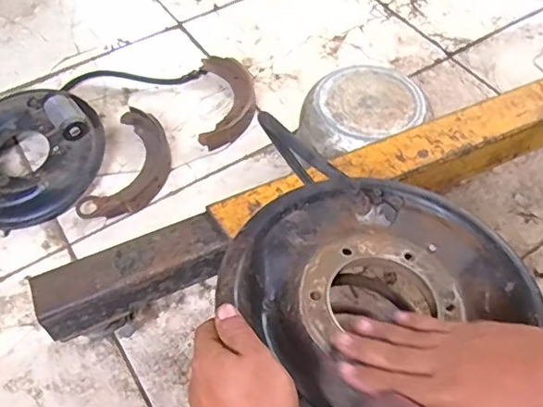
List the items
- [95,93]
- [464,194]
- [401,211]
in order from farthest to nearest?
[95,93] → [464,194] → [401,211]

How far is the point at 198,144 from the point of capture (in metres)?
0.97

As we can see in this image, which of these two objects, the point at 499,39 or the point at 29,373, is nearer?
the point at 29,373

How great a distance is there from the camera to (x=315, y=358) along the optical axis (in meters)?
0.43

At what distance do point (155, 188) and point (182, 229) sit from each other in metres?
0.24

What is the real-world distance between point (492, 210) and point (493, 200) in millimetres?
21

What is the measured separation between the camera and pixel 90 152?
3.069 ft

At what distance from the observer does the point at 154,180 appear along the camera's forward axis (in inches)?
35.84

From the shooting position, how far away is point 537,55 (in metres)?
1.12

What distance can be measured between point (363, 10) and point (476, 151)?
0.57m

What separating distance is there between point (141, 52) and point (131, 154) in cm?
28.6

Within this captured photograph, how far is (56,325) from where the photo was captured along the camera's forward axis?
647mm

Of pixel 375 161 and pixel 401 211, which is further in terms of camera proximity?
pixel 375 161

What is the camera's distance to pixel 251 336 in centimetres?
40.6

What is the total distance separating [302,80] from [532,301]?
70.9 centimetres

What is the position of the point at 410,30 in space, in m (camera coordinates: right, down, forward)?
(0.289, -0.360, 1.165)

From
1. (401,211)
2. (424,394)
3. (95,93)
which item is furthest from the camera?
(95,93)

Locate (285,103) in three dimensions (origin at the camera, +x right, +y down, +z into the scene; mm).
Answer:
(26, -187, 1041)

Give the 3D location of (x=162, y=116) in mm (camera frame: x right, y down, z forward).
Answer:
(-200, -160, 1026)

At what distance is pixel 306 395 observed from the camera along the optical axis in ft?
1.37

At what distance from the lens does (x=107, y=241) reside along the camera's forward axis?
34.39 inches

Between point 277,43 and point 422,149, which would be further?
point 277,43
